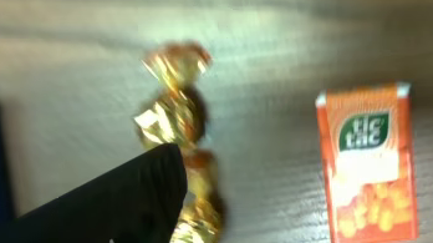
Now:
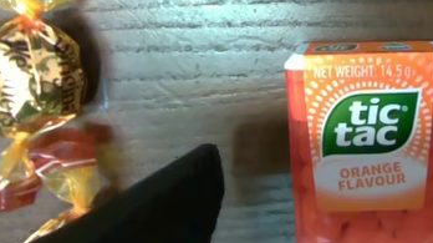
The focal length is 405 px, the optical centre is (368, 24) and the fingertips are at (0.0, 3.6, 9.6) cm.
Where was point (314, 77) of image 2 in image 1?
[331, 108]
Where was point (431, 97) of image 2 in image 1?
[396, 114]
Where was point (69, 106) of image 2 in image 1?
[193, 138]
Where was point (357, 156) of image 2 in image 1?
[358, 152]
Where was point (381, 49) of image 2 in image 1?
[367, 89]
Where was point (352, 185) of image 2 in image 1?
[357, 169]
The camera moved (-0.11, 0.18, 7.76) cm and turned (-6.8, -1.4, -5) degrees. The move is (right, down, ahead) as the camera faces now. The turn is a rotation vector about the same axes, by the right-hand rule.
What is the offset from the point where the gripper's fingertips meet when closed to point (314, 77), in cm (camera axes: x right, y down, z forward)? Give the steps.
Same point in image 1: (331, 108)
Lens distortion: small
Without the rotation = (331, 108) rotated by (6.8, 1.4, 5) degrees = (337, 56)
Shift in x = 337 − 314 = 23 px
Pixels from centre = 337 − 368 = -31 px
Depth = (focal length × move right − pixels from centre × move ahead) / shift = (405 × (-0.11) − (-31) × 7.76) / 23 = (-44.55 − (-240.56)) / 23 = 196.01 / 23 = 8.5 cm
Right of the camera = (x − centre x) × depth / focal length = (314 − 368) × 8.5 / 405 = -1.1 cm
Down from the camera = (y − centre y) × depth / focal length = (77 − 24) × 8.5 / 405 = 1.1 cm
Offset = (right, down, depth) − fingertips = (-1.1, 1.1, 8.5) − (0.0, 3.6, 9.6) = (-1.1, -2.5, -1.1) cm
Between the fingers? no
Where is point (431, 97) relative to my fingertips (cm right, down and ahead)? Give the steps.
Same point in image 1: (396, 114)
Lens distortion: small
Without the rotation = (396, 114) rotated by (6.8, 1.4, 5) degrees = (400, 67)
Shift in x = 400 − 431 = -31 px
Pixels from centre = 400 − 368 = 32 px
Depth = (focal length × move right − pixels from centre × move ahead) / shift = (405 × (-0.11) − 32 × 7.76) / (-31) = (-44.55 − 248.32) / (-31) = -292.87 / (-31) = 9.4 cm
Right of the camera = (x − centre x) × depth / focal length = (431 − 368) × 9.4 / 405 = 1.5 cm
Down from the camera = (y − centre y) × depth / focal length = (97 − 24) × 9.4 / 405 = 1.7 cm
Offset = (right, down, depth) − fingertips = (1.5, 1.7, 9.4) − (0.0, 3.6, 9.6) = (1.5, -1.9, -0.2) cm
Between the fingers? maybe
